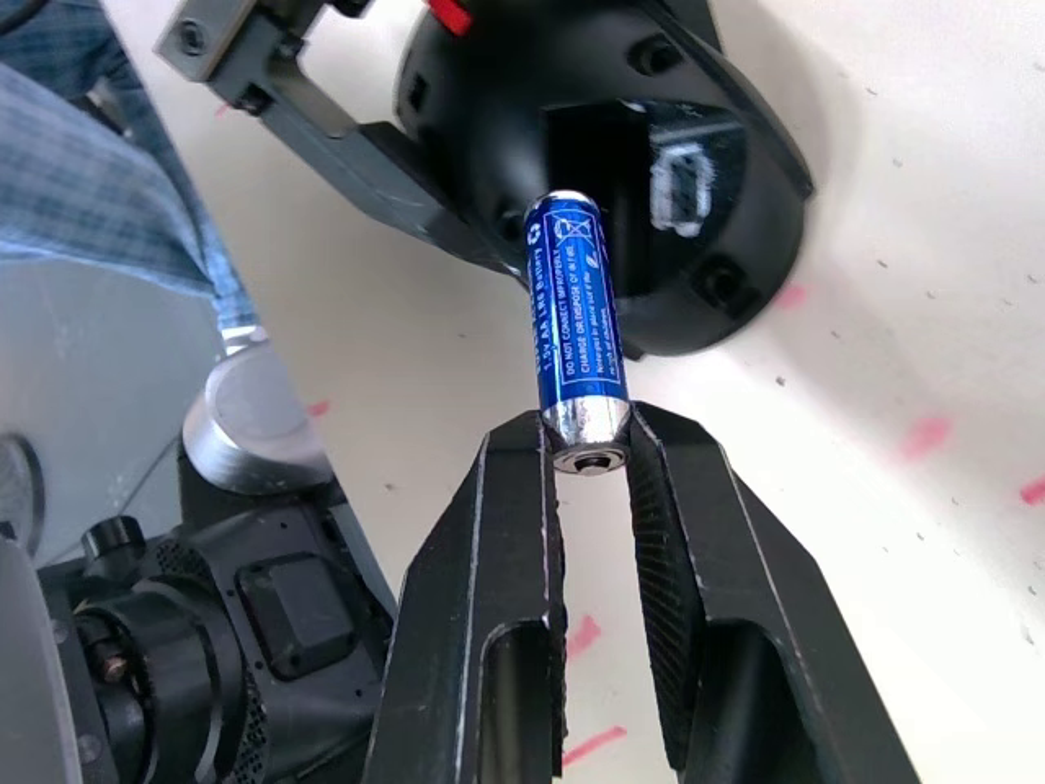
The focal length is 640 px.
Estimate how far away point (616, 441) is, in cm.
9.3
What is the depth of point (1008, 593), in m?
0.112
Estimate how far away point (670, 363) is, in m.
0.143
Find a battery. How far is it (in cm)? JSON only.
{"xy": [575, 312], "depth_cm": 10.1}
